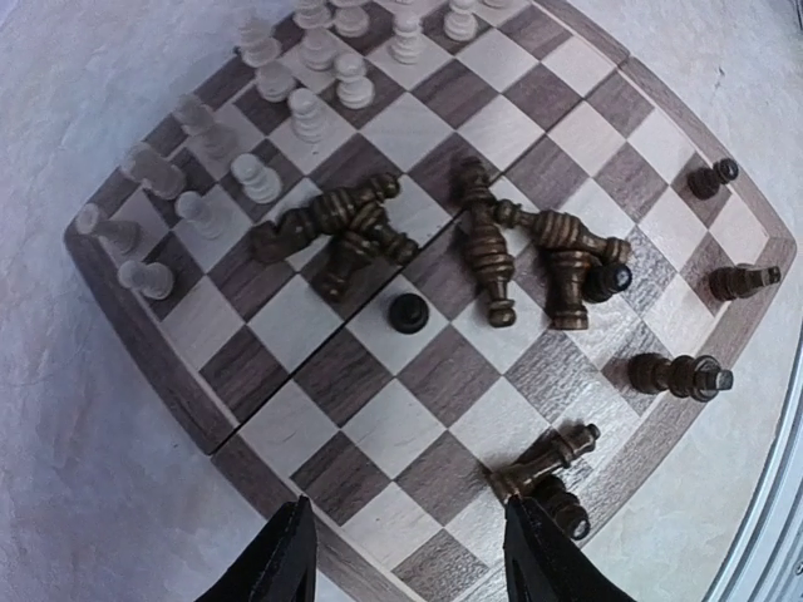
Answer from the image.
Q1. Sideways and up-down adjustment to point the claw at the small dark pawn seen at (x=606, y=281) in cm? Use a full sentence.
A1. To line the gripper up with the small dark pawn seen at (x=606, y=281), it should move 7.5 centimeters to the right and 2.6 centimeters up.

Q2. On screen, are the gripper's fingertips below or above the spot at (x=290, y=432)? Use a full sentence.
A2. The gripper's fingertips appear below the spot at (x=290, y=432) in the image.

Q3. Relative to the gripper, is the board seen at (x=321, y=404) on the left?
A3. yes

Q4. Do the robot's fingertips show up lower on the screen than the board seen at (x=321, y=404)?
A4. Yes.

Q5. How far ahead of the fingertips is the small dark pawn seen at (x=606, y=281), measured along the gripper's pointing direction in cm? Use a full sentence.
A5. The forward offset of the small dark pawn seen at (x=606, y=281) from the gripper's fingertips along the approach axis is 7.9 centimeters.

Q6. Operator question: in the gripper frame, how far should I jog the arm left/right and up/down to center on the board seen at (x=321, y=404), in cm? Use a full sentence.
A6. The alignment correction needed for the board seen at (x=321, y=404) in the tool frame is 3.3 centimeters to the left and 2.6 centimeters down.

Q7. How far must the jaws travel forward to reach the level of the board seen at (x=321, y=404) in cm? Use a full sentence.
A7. Only counting the approach direction, the board seen at (x=321, y=404) is forward of the fingertip plane by 7.5 centimeters.

